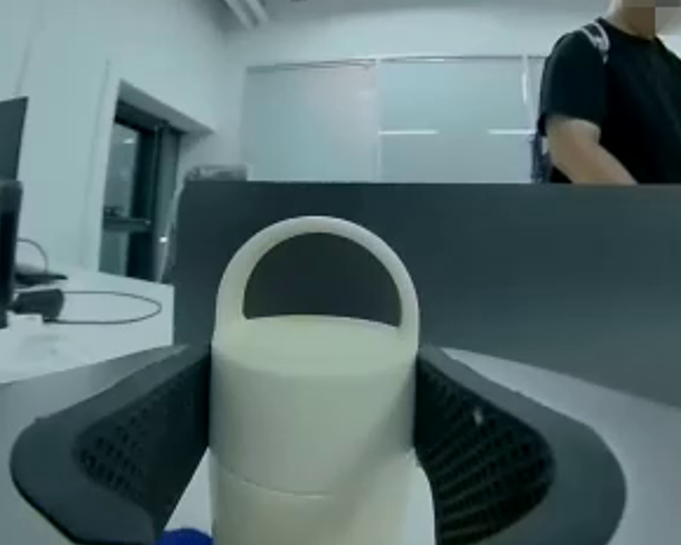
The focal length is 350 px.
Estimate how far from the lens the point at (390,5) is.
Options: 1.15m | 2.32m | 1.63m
2.32m
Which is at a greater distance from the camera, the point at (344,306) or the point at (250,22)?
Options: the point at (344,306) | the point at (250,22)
the point at (250,22)
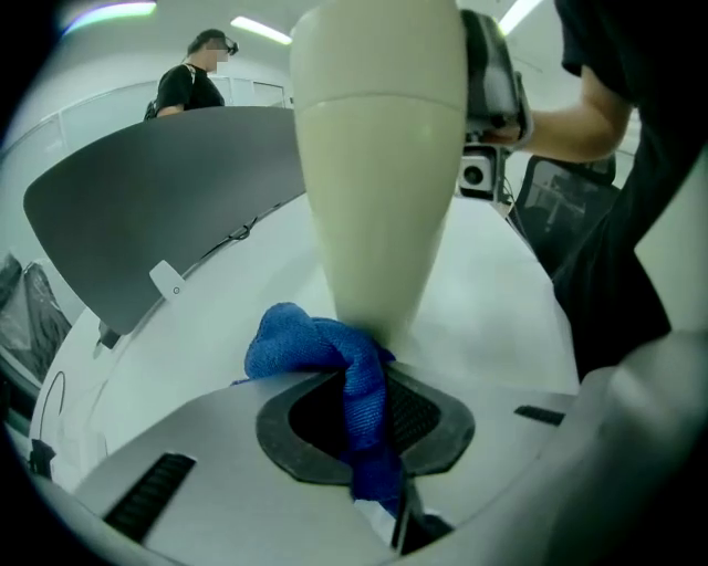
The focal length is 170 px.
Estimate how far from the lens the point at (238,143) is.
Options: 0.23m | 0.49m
0.23m
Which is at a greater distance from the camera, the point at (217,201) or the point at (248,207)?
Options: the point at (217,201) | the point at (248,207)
the point at (248,207)
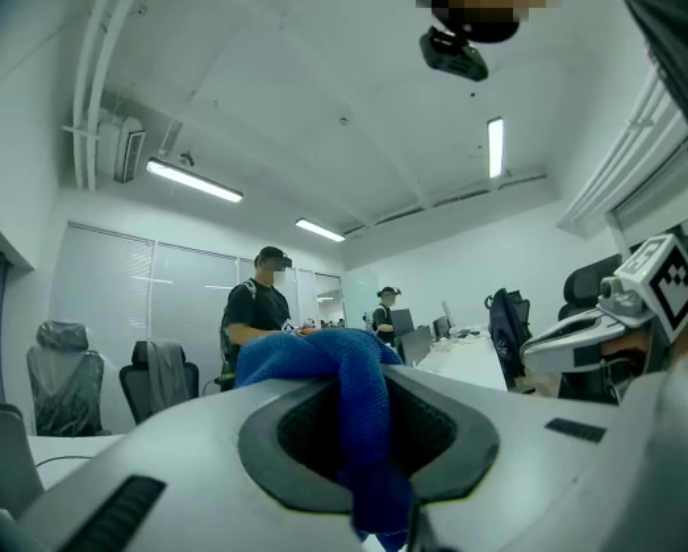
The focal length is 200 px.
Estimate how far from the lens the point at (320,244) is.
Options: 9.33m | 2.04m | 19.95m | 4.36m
4.36m
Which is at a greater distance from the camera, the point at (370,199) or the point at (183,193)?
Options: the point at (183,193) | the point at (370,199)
the point at (370,199)
